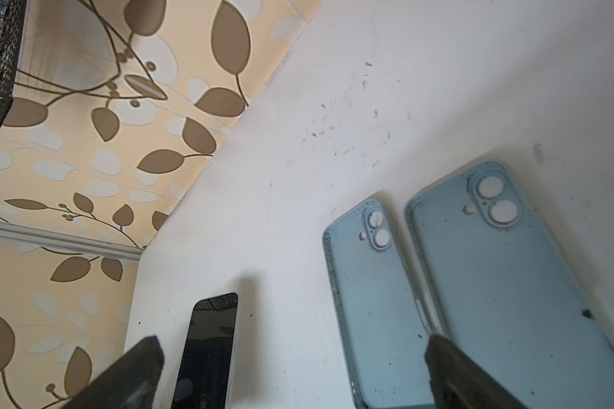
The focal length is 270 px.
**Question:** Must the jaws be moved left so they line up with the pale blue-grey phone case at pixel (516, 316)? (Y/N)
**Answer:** N

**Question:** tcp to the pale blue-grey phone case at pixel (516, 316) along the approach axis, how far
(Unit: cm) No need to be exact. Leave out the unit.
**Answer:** 5

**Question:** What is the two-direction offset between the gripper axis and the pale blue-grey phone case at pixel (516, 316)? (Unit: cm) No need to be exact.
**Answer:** right: 13, down: 4

